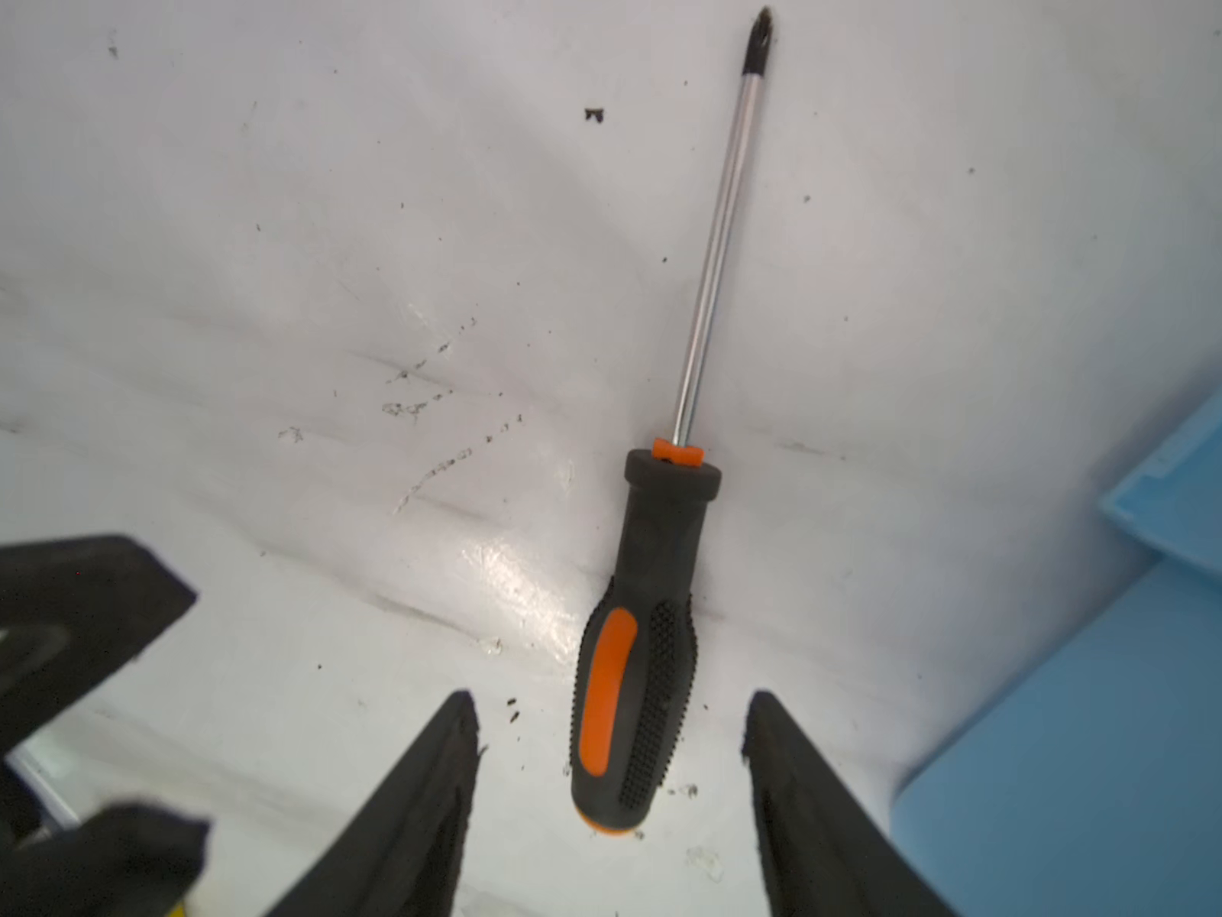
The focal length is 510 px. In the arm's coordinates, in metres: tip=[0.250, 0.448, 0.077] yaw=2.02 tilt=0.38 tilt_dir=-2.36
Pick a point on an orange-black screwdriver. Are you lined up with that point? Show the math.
Orange-black screwdriver: pixel (638, 644)
Going straight down, the gripper lands at: (618, 633)
Gap right in the image: about 0.005 m
Gap up in the image: about -0.002 m
Image right, in the arm's axes = (cos(yaw), sin(yaw)) = (cos(2.02), sin(2.02)) = (-0.434, 0.901)
Image up, in the arm's axes = (-sin(yaw), cos(yaw)) = (-0.901, -0.434)
Move = gap right * image right + gap up * image up = 0.005 * (-0.434, 0.901) + (-0.002) * (-0.901, -0.434) = (0.000, 0.005) m
New position = tip + move = (0.250, 0.448) + (0.000, 0.005) = (0.250, 0.453) m
Length of the move = sqrt(0.000^2 + 0.005^2) = 0.005 m
Lined up (within 0.02 m)? 0.005 < 0.02, so yes
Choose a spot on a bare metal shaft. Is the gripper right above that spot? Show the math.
Bare metal shaft: pixel (741, 135)
Going straight down, the gripper lands at: (618, 633)
Gap right in the image: about 0.028 m
Gap up in the image: about 0.116 m
Image right, in the arm's axes = (cos(yaw), sin(yaw)) = (cos(2.02), sin(2.02)) = (-0.434, 0.901)
Image up, in the arm's axes = (-sin(yaw), cos(yaw)) = (-0.901, -0.434)
Move = gap right * image right + gap up * image up = 0.028 * (-0.434, 0.901) + 0.116 * (-0.901, -0.434) = (-0.117, -0.025) m
New position = tip + move = (0.250, 0.448) + (-0.117, -0.025) = (0.133, 0.423) m
Length of the move = sqrt((-0.117)^2 + (-0.025)^2) = 0.120 m
Lined up (within 0.02 m)? 0.120 >= 0.02, so no
